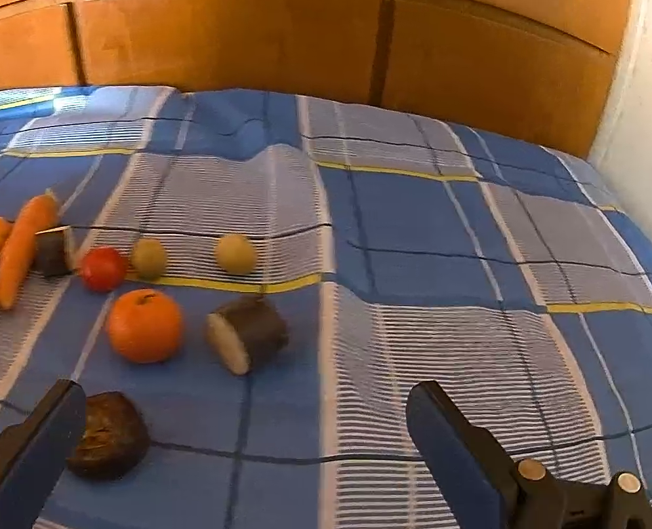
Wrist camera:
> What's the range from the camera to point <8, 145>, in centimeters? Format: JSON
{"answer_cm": 33.5}
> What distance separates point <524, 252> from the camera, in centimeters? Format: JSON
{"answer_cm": 31.6}
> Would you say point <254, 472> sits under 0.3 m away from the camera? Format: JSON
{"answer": true}
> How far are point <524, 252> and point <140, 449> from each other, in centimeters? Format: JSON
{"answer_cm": 31.3}
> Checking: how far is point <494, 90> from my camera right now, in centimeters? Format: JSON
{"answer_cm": 48.8}
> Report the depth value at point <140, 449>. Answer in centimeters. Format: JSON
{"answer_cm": 14.5}
